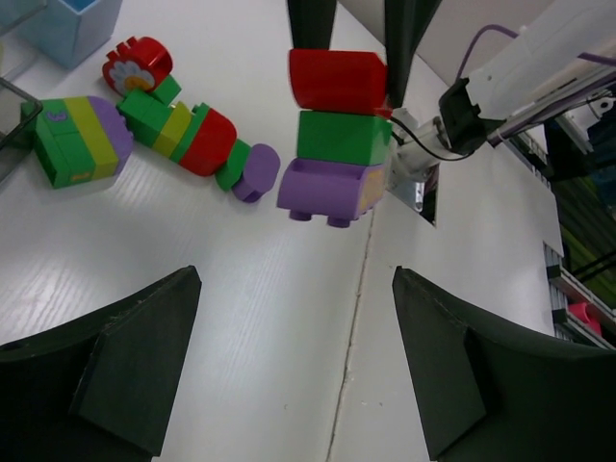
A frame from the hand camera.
<question>The light blue bin at column 69, row 29 won't move. To reach it, does the lime green brick at column 199, row 111 go up or down in the image? Return JSON.</question>
<answer>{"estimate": "up"}</answer>
<question>In terms of the image's left and right, which way does the small purple plastic brick at column 262, row 167 go to reach the light blue bin at column 69, row 29? Return JSON.</question>
<answer>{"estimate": "left"}</answer>
<question>Could you check if the lime green brick at column 199, row 111 is to the left or right of the light blue bin at column 69, row 29 in this image? Return JSON.</question>
<answer>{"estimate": "right"}</answer>
<question>The light blue bin at column 69, row 29 won't move. To reach it, does the small purple plastic brick at column 262, row 167 go up or down in the image? Return JSON.</question>
<answer>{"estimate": "up"}</answer>
<question>Would the small purple plastic brick at column 262, row 167 be too wide for fingers opened to 2 centimetres? Return JSON.</question>
<answer>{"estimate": true}</answer>
